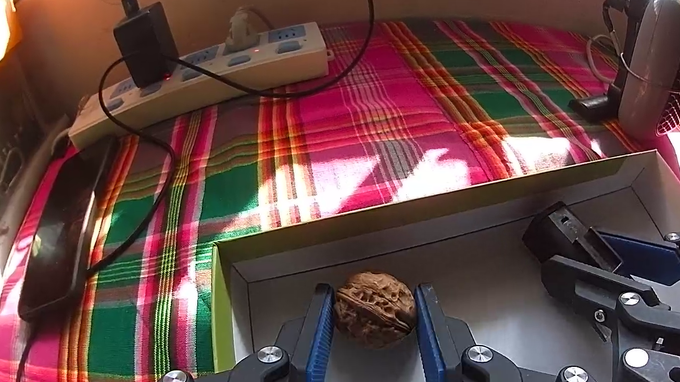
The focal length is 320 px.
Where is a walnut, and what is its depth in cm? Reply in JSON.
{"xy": [375, 308], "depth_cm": 10.3}
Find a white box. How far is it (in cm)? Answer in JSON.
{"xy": [425, 217], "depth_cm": 12.5}
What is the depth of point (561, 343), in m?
0.114
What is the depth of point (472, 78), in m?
0.243
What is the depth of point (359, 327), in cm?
10.4
